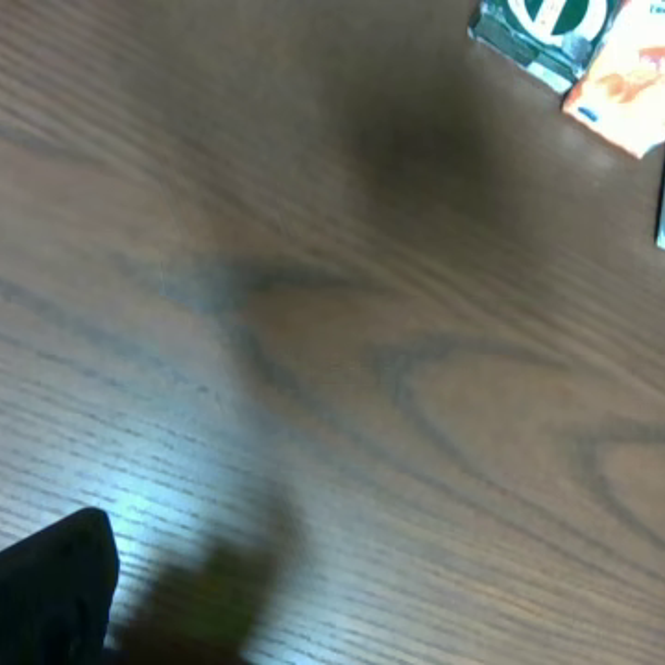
Which direction, left or right, aligns the end effector with the snack packet at 627,95? Reply in plain English. To reach the snack packet at 627,95, the hand has to go right.
Going 20 centimetres along the direction the fingers point: short of the snack packet at 627,95 still? yes
Does the hand have to go higher or lower in its camera image to point at the snack packet at 627,95? Reply in plain English. In the wrist camera frame, the gripper points at the snack packet at 627,95 by going up.
